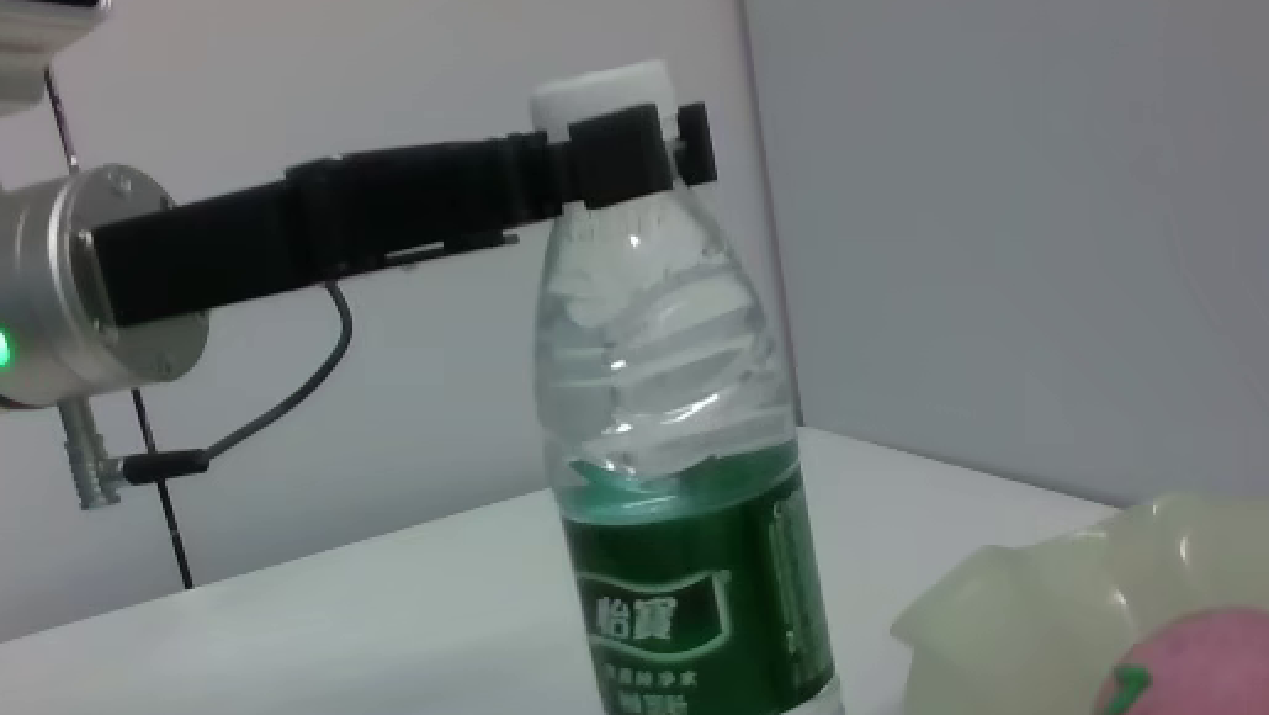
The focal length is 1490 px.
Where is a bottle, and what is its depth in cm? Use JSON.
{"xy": [666, 410], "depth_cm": 34.3}
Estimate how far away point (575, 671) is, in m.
0.56
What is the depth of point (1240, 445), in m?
0.57
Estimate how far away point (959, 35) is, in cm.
64.6
